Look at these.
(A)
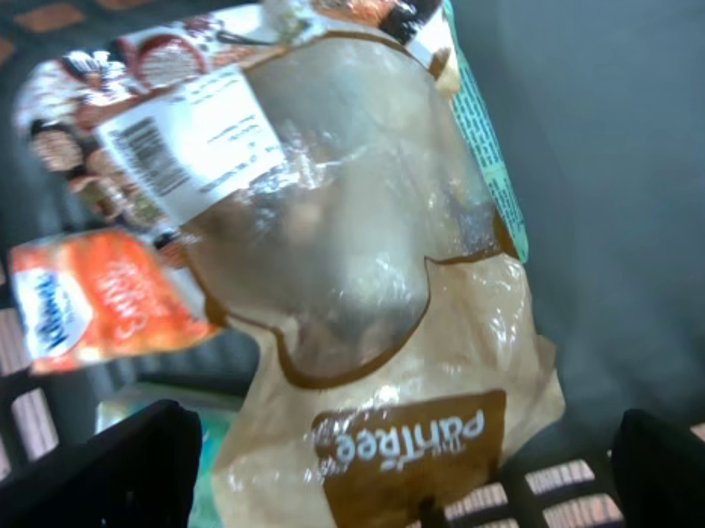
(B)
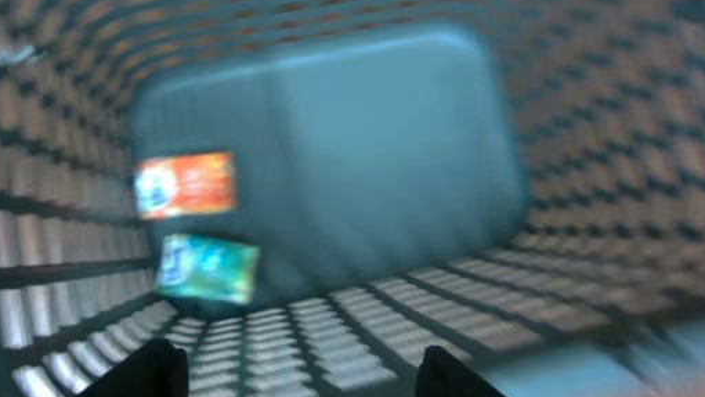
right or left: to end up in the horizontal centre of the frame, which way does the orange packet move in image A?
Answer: Right
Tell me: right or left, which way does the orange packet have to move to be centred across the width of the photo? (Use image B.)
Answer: Right
